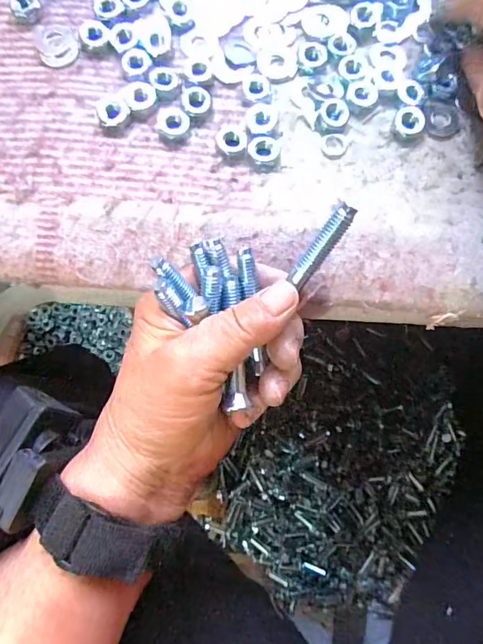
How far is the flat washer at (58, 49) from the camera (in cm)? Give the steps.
Endpoints: (36, 46), (80, 46)
Physical size ~ 2.4 cm
Apparent size = 80 - 36 = 44 px
Focal length ~ 440 px
Distance = focal length * physical size / apparent size = 440 * 2.4 / 44 = 24.0 cm
